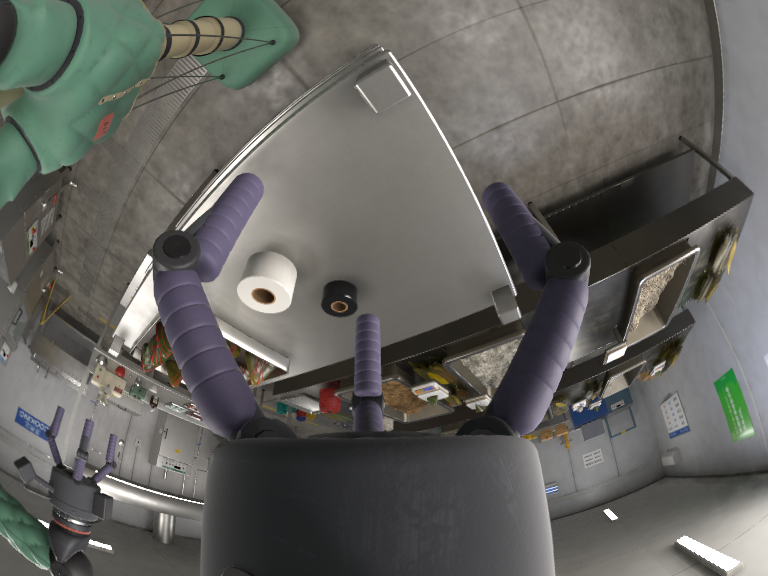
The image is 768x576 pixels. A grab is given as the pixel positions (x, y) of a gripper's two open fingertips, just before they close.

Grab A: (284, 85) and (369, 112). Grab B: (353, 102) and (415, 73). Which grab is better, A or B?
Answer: B

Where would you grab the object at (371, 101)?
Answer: [[354, 99], [410, 69]]

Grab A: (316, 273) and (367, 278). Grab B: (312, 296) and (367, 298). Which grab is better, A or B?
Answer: B

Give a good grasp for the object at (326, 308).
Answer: [[316, 292], [364, 296]]

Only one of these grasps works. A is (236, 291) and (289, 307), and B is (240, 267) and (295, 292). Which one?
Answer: B

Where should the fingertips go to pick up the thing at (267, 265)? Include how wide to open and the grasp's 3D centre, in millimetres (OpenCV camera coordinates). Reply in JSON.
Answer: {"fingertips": [[239, 270], [297, 288]], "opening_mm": 90, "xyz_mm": [-166, -13, 396]}

